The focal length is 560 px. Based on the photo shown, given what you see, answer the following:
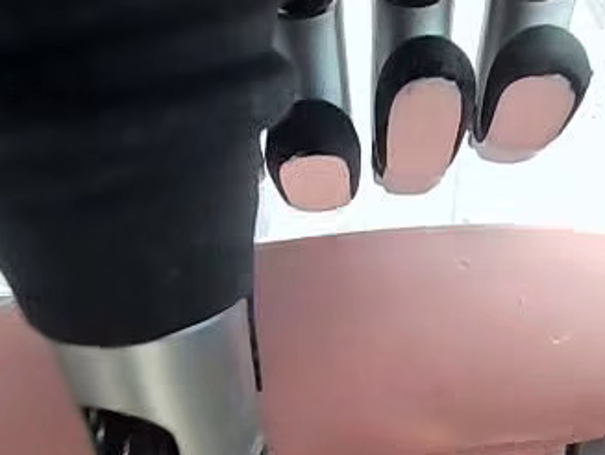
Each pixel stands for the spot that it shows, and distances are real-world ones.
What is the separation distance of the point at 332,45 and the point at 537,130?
1.75 inches

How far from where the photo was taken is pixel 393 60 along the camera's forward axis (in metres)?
0.11

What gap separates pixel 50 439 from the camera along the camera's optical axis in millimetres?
99

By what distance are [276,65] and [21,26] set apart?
0.02 meters

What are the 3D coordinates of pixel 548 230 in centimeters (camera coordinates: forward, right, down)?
(8.5, 3.8, 0.1)

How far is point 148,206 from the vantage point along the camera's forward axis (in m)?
0.05

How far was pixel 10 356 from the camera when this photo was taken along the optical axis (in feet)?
0.32

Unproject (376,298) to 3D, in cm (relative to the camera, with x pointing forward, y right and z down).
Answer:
(8.7, 1.2, 1.1)

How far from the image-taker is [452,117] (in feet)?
0.38

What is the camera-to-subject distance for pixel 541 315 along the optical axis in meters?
0.09

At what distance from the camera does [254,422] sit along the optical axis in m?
0.07

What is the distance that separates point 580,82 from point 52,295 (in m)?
0.10

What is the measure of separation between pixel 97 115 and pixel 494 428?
0.07 m

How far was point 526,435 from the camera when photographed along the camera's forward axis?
8.7 centimetres

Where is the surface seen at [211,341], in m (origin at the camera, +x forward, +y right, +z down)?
(0.062, -0.010, 0.013)

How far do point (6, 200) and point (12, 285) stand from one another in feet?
0.04

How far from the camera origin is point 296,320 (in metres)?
0.09
